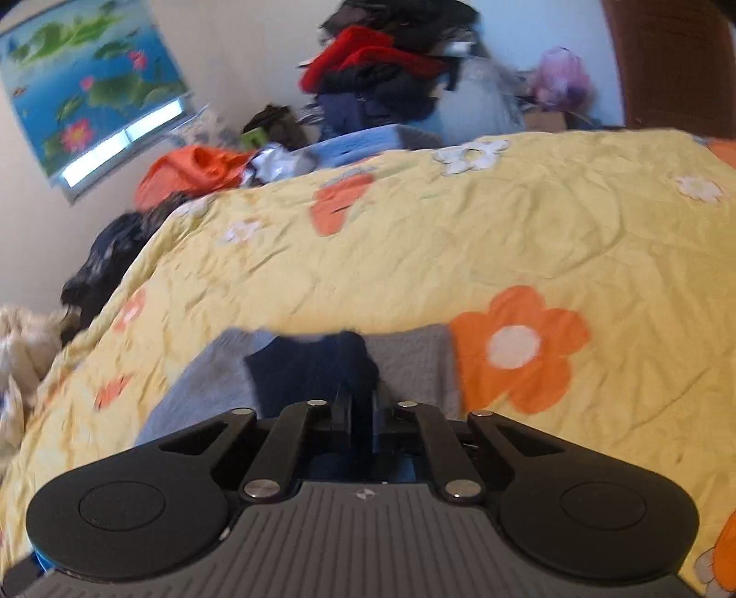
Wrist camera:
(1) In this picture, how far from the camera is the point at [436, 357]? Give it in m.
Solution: 0.186
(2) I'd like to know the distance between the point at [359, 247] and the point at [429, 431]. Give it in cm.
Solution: 27.7
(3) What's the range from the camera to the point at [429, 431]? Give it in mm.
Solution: 80
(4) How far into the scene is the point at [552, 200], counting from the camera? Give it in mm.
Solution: 271
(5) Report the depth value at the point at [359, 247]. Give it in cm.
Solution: 34.1
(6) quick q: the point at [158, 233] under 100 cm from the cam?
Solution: Yes.
